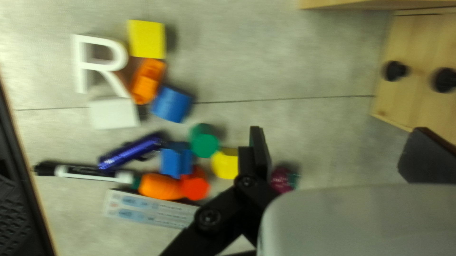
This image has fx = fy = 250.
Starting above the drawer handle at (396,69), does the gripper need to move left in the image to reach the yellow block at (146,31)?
yes
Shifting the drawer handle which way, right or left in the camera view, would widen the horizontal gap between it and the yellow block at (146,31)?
right
